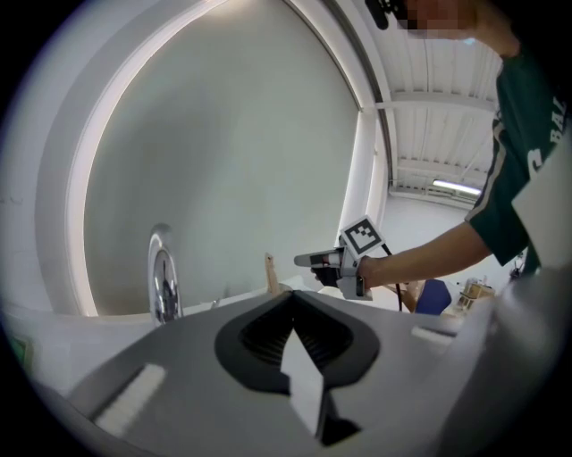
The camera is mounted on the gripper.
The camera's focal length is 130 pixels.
### how far between pixel (299, 215) and pixel (205, 246)
(in cm)
Close to 50.1 centimetres.

### Along the camera's optical axis, how much farther is pixel (367, 177) than pixel (286, 232), in cm?
It's 50.8 centimetres deeper.

### Give the depth of pixel (224, 226) relative to the camera. (in cm)
Around 42.8 centimetres.

### How far is pixel (272, 245) from me, looking through this camera, in cm?
Close to 62.1 centimetres.

### What distance is pixel (299, 215) from the camera at, in cm?
It's 74.1 centimetres away.

### Estimate the camera's range to pixel (183, 298). (in cm)
The camera is 34.5 centimetres from pixel (183, 298).

